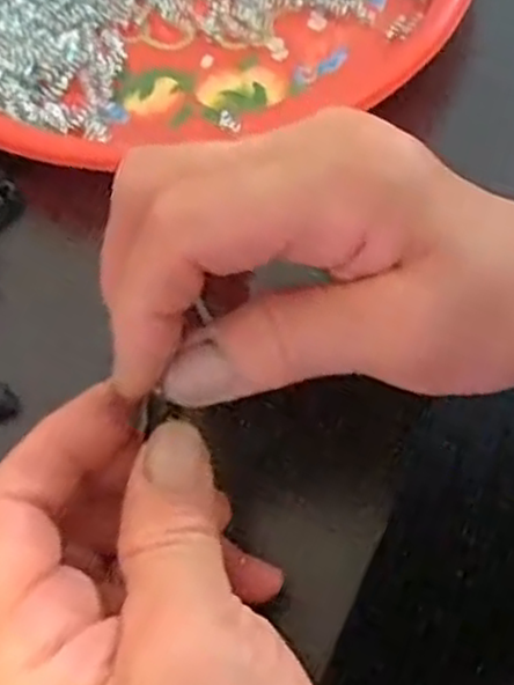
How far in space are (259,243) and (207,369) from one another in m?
0.040

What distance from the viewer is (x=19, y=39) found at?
0.334 meters

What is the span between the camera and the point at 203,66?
1.090ft

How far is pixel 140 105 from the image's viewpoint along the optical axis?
32.5 cm

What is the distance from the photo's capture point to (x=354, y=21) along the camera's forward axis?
333 mm

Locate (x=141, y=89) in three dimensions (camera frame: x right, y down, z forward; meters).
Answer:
(-0.044, -0.098, 0.328)

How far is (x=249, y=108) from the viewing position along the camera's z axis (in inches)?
12.59

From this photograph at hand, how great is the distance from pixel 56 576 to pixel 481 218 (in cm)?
12.5

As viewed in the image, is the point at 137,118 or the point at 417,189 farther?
the point at 137,118

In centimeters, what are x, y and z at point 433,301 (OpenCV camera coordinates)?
(4.0, -0.9, 18.4)

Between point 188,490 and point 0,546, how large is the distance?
0.143 ft

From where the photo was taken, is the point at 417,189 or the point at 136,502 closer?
the point at 417,189

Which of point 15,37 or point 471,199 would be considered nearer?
point 471,199

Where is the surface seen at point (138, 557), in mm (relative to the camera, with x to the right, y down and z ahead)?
(-26, 48, 193)

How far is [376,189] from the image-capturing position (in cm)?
17.9

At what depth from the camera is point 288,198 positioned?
180 mm

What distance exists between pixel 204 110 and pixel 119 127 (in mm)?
32

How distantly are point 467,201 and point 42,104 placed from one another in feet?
0.626

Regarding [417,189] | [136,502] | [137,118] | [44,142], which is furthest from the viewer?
[137,118]

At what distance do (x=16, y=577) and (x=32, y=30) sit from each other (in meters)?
0.233

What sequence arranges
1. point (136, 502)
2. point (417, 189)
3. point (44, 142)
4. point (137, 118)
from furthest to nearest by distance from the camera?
1. point (137, 118)
2. point (44, 142)
3. point (136, 502)
4. point (417, 189)

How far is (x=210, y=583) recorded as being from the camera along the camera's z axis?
0.617 ft

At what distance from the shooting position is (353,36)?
329mm
